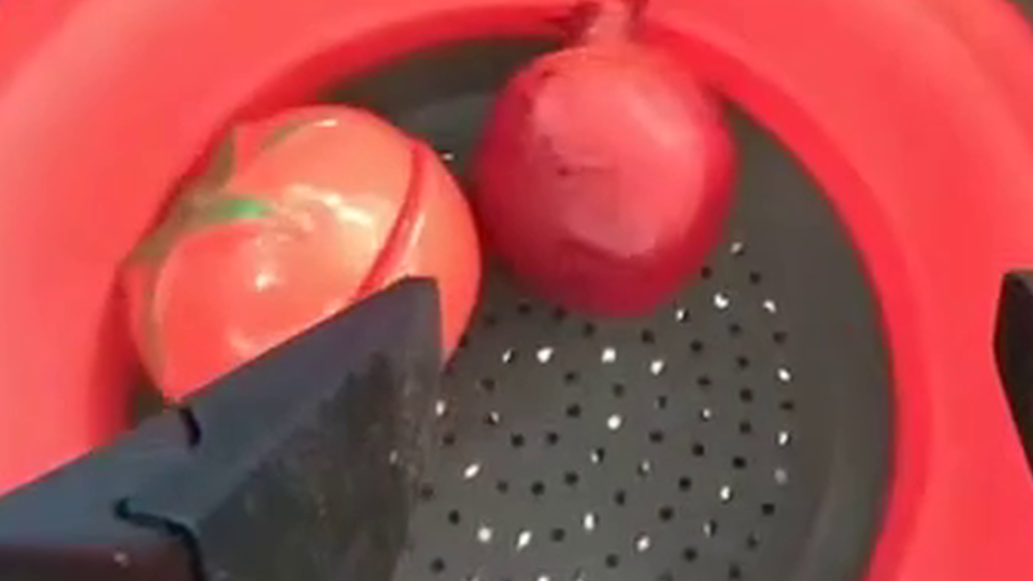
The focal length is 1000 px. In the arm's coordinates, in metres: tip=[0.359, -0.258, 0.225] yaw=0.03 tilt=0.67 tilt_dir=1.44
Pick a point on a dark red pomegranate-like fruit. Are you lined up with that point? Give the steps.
Dark red pomegranate-like fruit: pixel (610, 164)
Going straight down, the gripper lands at: (651, 388)
Offset right in the image ≈ -0.011 m
Offset up in the image ≈ 0.033 m
Image right, in the arm's axes = (cos(yaw), sin(yaw)) = (cos(0.03), sin(0.03)) = (1.000, 0.030)
Image up, in the arm's axes = (-sin(yaw), cos(yaw)) = (-0.030, 1.000)
Move = offset right × image right + offset up × image up = -0.011 × (1.000, 0.030) + 0.033 × (-0.030, 1.000) = (-0.012, 0.033) m
New position = tip + move = (0.359, -0.258) + (-0.012, 0.033) = (0.347, -0.225) m
Distance to move = √((-0.012)² + 0.033²) = 0.035 m
Lined up (within 0.02 m)? 0.035 ≥ 0.02, so no
